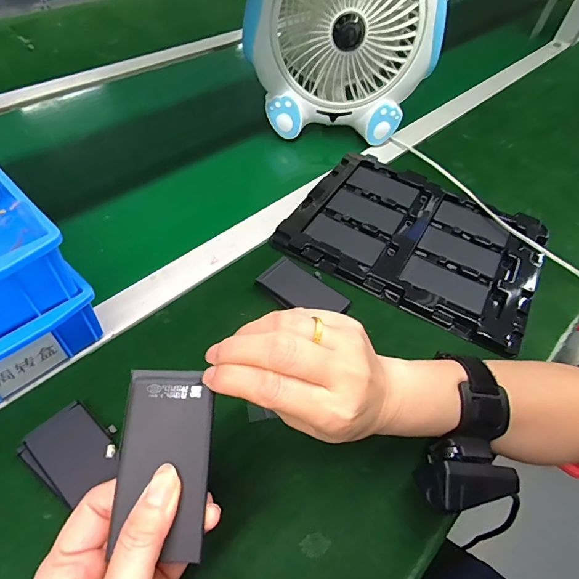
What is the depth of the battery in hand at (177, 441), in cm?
19.8
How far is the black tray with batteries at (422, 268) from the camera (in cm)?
46.8
